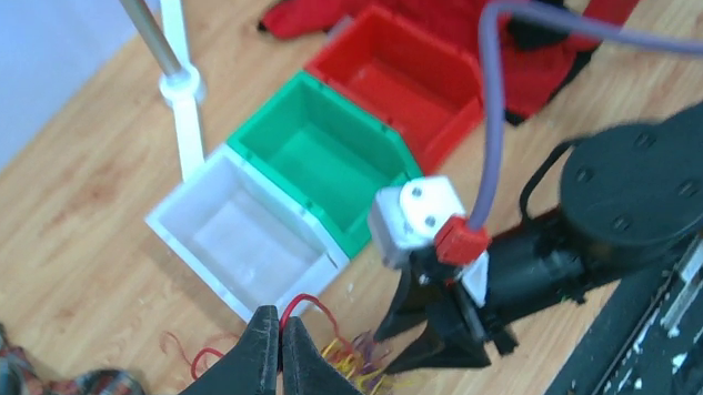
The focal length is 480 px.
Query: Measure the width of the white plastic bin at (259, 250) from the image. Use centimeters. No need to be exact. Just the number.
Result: 12
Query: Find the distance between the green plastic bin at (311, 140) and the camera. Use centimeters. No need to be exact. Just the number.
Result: 59
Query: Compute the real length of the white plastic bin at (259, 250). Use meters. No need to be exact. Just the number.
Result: 0.17
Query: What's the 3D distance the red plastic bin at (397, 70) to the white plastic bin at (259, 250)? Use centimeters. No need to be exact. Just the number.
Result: 28
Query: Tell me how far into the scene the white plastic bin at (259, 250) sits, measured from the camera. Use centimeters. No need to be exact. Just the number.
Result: 56
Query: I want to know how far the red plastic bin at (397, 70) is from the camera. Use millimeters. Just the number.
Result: 594
